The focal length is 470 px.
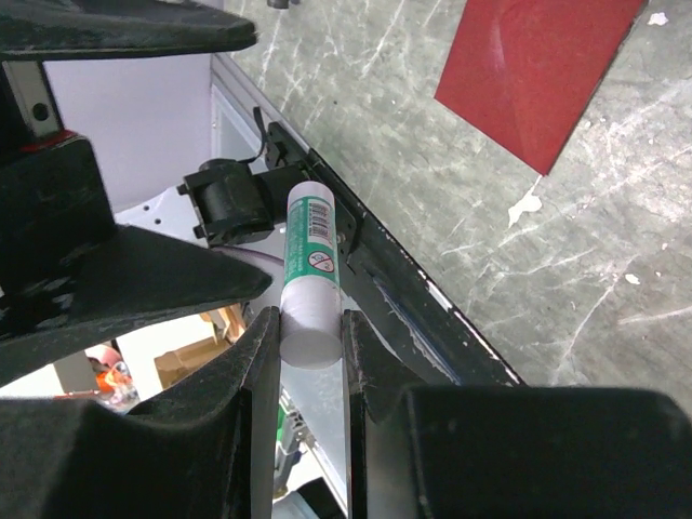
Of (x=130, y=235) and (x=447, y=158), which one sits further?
(x=447, y=158)

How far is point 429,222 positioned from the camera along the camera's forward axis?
42.0cm

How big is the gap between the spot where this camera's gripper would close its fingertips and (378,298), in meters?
0.370

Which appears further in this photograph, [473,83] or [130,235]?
[473,83]

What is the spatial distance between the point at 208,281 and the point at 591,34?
0.248m

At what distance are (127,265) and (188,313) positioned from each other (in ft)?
0.116

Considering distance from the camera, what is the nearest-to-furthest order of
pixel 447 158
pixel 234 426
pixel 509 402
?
pixel 509 402 < pixel 234 426 < pixel 447 158

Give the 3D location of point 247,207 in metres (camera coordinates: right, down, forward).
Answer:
(-0.101, -0.053, 0.475)

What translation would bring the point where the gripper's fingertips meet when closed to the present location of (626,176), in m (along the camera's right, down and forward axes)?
(0.170, -0.065, 0.121)

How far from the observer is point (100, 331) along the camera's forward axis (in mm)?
146

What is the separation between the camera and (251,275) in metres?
0.163

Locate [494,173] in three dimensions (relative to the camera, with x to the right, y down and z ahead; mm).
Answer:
(109, -63, 346)

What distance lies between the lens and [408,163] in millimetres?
420

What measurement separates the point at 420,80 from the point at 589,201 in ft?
0.539

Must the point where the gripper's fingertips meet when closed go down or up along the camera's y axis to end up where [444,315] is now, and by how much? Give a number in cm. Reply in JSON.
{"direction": "down", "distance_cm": 3.4}

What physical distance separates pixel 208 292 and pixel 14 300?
0.063 meters

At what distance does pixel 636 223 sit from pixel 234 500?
0.280m

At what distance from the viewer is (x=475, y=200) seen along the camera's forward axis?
1.212ft

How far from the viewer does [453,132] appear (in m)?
0.366

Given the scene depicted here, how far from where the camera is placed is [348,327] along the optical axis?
0.395 ft

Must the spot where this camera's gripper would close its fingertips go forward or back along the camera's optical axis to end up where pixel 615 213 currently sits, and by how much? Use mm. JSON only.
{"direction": "forward", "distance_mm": 133}

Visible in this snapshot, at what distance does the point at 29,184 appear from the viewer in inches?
6.06

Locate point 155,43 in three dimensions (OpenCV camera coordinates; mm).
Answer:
(-42, -48, 102)

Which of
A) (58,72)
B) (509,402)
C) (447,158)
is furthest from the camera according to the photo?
(58,72)

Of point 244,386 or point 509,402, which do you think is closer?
point 509,402

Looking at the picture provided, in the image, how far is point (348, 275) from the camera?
55.4 centimetres

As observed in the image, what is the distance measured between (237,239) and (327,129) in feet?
0.503
